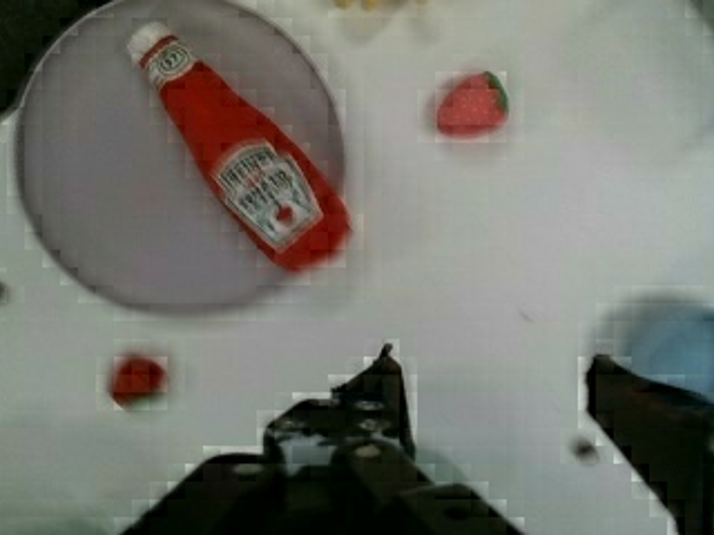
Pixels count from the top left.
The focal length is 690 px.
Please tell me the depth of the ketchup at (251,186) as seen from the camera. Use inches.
19.0 in
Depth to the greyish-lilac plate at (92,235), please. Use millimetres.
527 mm
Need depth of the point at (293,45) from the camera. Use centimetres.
54.6 cm
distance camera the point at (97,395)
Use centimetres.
54.2 cm
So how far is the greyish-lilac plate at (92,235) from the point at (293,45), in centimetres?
21.5 cm
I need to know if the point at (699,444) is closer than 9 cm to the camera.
No
